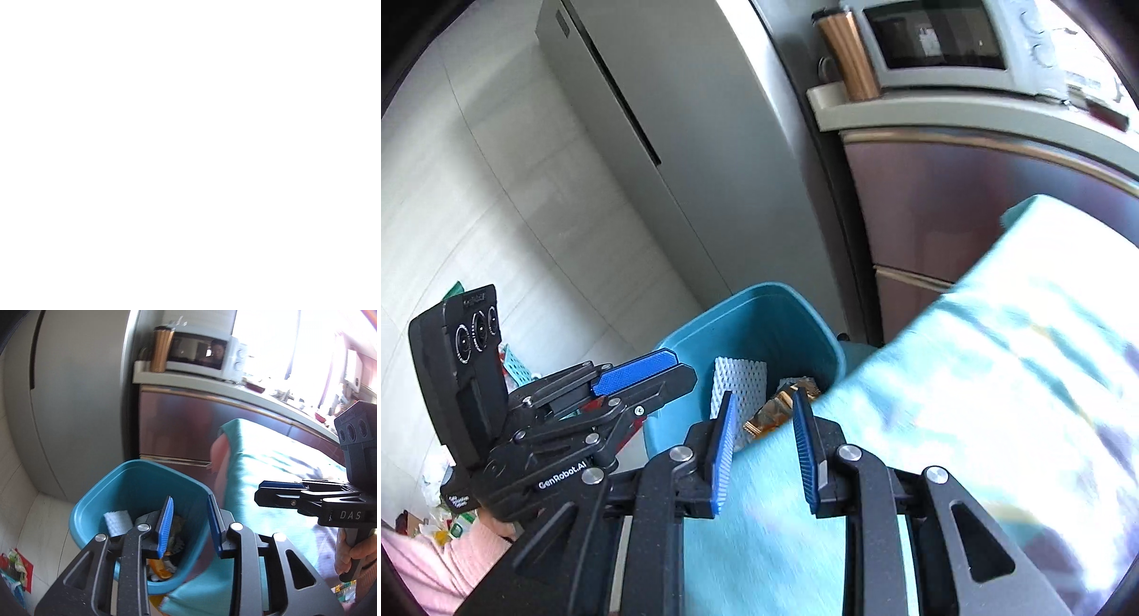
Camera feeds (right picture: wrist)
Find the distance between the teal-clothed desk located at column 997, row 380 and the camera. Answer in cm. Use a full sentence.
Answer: Seen from the camera, the teal-clothed desk located at column 997, row 380 lies at a depth of 11.7 centimeters.
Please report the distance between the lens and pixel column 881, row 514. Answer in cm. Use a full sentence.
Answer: From the viewpoint of this photo, pixel column 881, row 514 is 5.4 centimeters away.
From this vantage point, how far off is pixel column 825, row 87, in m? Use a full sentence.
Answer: Pixel column 825, row 87 sits 0.396 meters from the camera.
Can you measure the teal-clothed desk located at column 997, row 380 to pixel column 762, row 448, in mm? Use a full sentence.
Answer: Measured in 3D, the distance from the teal-clothed desk located at column 997, row 380 to pixel column 762, row 448 is 137 millimeters.
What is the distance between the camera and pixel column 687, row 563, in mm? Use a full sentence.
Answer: Relative to the camera, pixel column 687, row 563 sits at a depth of 118 millimeters.
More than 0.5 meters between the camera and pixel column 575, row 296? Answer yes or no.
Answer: yes
